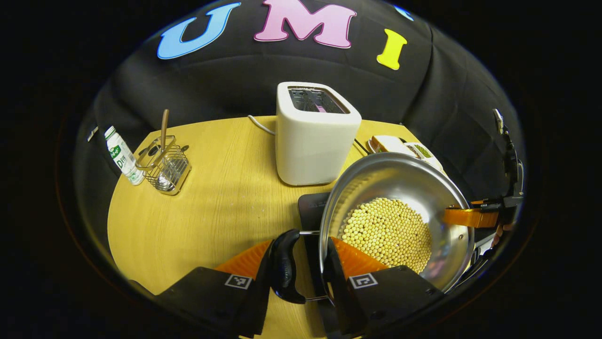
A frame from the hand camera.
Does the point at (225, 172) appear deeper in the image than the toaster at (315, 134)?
yep
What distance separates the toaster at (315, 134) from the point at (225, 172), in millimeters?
230 millimeters
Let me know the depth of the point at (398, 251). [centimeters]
15.9 centimeters
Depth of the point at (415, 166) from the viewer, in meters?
0.196 meters
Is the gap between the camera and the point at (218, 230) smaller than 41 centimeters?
yep
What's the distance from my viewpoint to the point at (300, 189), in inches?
12.1 inches
